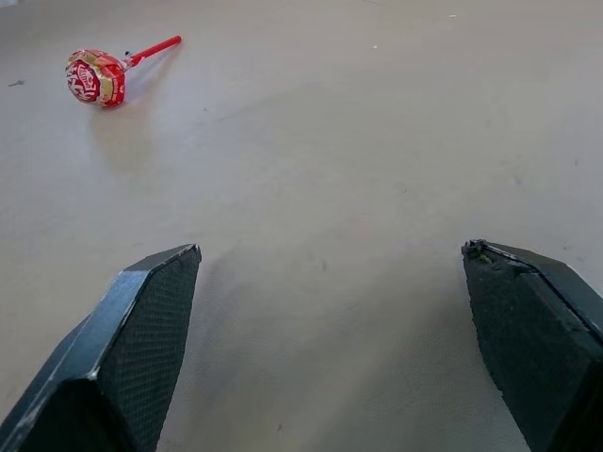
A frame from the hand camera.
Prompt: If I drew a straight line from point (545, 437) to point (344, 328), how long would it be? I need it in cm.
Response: 4.8 cm

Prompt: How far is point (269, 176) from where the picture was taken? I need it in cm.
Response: 14.1 cm

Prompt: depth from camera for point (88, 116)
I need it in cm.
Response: 18.3 cm

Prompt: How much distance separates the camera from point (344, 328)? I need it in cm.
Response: 10.0 cm

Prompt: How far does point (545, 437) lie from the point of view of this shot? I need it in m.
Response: 0.065 m

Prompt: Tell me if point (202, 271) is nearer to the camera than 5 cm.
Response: no

